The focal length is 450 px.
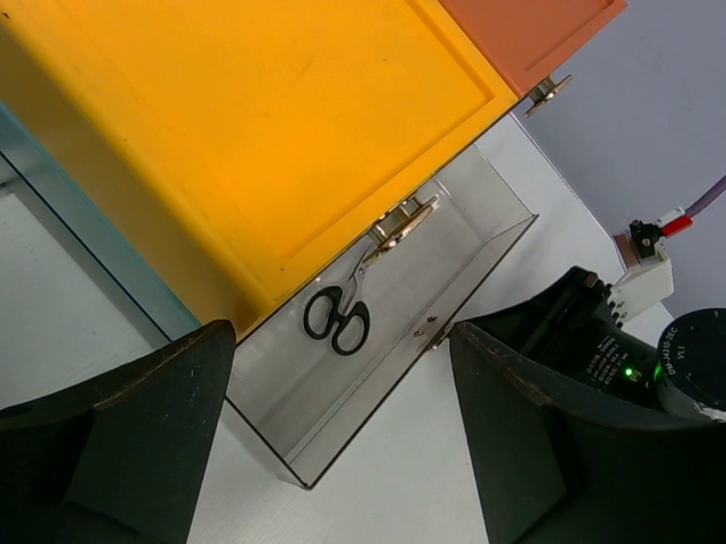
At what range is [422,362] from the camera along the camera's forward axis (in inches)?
16.47

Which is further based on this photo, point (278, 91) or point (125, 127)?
point (278, 91)

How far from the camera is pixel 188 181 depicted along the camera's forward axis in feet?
0.432

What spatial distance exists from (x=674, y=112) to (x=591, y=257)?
195mm

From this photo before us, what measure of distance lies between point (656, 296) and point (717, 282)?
391 millimetres

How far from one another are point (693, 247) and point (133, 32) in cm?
70.7

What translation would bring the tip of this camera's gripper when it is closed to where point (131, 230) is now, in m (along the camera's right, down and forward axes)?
(-0.082, -0.036, 0.021)

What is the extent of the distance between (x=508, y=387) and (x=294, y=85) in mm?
128

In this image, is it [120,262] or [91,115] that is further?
[120,262]

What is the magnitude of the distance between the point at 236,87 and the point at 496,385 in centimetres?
12.6

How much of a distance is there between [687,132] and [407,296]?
414mm

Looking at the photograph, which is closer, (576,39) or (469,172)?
(576,39)

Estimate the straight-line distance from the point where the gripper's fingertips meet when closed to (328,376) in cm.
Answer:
23.4

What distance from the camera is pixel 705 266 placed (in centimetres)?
60.8

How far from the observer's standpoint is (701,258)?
23.79 inches

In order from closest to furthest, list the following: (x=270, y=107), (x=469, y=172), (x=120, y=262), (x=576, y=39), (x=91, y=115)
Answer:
(x=91, y=115)
(x=270, y=107)
(x=120, y=262)
(x=576, y=39)
(x=469, y=172)

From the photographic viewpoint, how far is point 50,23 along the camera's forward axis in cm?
12.8

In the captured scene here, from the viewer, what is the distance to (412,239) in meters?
0.454

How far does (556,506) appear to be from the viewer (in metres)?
0.073

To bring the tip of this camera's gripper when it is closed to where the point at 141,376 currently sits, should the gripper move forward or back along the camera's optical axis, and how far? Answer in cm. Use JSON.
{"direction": "back", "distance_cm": 5.6}

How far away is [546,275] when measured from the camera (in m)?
0.528

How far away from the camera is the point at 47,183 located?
0.219 m

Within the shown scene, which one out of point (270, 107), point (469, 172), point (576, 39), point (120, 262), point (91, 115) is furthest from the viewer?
point (469, 172)

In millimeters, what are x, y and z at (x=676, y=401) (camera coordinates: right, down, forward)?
(168, 65, 231)

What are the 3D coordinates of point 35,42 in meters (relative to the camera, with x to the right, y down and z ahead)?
(-0.092, -0.068, 0.125)

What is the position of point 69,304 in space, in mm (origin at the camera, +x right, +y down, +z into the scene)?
(-201, 17, 306)

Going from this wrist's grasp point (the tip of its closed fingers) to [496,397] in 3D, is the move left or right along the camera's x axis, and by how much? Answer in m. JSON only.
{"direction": "right", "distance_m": 0.038}
